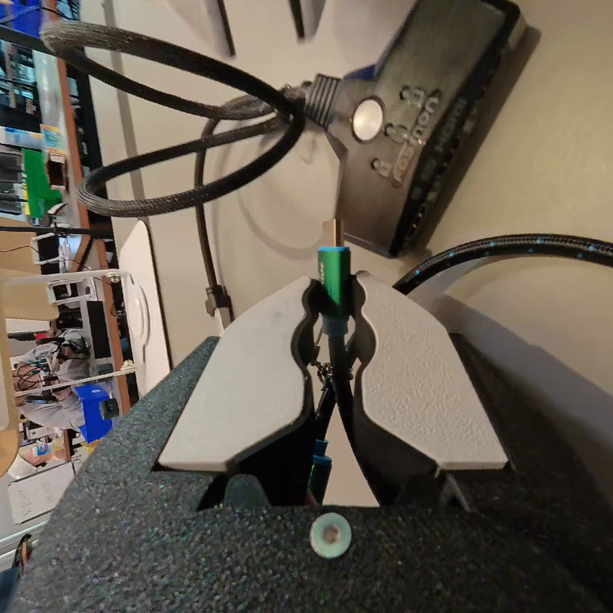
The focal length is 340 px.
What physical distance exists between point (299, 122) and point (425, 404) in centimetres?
14.8

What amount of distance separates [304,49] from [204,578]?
233 millimetres

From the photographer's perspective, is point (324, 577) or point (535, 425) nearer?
point (324, 577)

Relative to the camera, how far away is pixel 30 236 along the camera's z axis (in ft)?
6.358

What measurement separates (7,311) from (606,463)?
6.103 ft

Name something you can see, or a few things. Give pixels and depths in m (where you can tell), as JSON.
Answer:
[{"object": "green plug", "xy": [335, 276], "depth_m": 0.119}, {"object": "tabletop", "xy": [607, 119], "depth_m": 0.092}, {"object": "blue-flecked cable", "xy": [585, 246]}, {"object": "black switch box", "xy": [424, 127], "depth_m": 0.118}]

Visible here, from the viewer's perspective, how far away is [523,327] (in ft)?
0.379

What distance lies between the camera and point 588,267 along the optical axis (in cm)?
9.9

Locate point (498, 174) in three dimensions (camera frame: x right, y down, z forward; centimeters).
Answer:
(7.1, -4.8, 11.7)

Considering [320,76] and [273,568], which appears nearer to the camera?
[273,568]

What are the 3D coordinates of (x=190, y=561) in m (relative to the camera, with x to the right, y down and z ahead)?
(-0.016, 0.035, 0.049)

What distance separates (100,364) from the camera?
1.581 meters

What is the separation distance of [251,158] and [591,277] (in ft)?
0.712

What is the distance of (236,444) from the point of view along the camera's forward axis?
0.223 feet

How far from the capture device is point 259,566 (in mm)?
47

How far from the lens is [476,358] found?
0.084 meters

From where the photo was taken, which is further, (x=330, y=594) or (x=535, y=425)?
(x=535, y=425)

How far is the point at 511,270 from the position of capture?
11.7 cm
